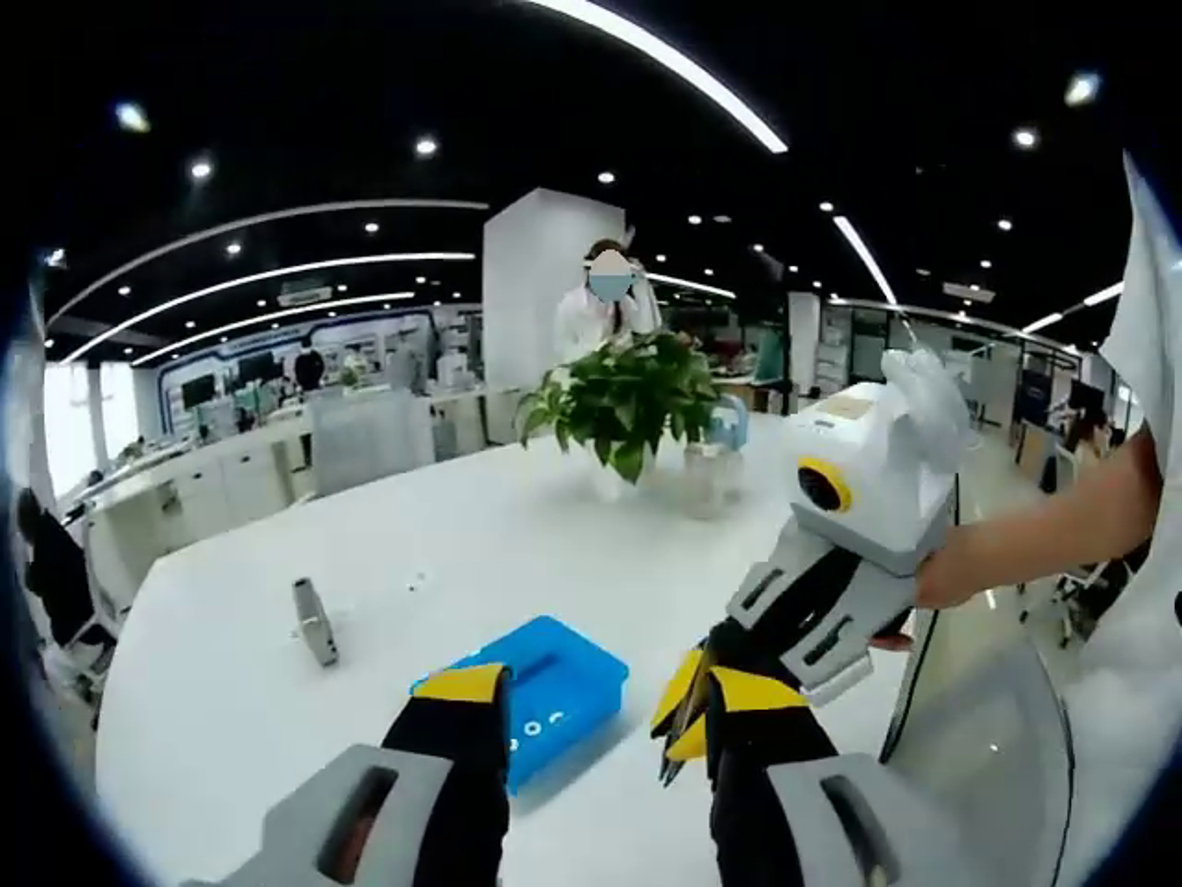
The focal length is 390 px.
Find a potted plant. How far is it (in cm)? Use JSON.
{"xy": [614, 401], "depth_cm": 66.1}
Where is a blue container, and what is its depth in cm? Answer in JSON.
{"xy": [567, 682], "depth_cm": 36.1}
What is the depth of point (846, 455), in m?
0.116
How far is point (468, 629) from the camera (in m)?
0.436
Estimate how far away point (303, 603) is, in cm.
34.3
